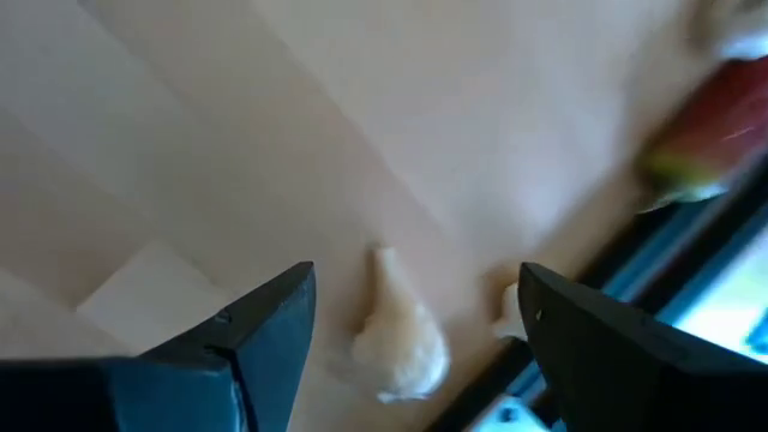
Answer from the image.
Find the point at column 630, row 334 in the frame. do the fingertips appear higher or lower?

higher

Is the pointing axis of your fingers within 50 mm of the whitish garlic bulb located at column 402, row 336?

no

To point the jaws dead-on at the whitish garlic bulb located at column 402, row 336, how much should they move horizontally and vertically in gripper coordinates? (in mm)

left by 1 mm / down by 64 mm

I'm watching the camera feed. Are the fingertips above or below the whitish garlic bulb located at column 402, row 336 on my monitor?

above

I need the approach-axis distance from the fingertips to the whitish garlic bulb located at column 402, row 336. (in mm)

approximately 58 mm

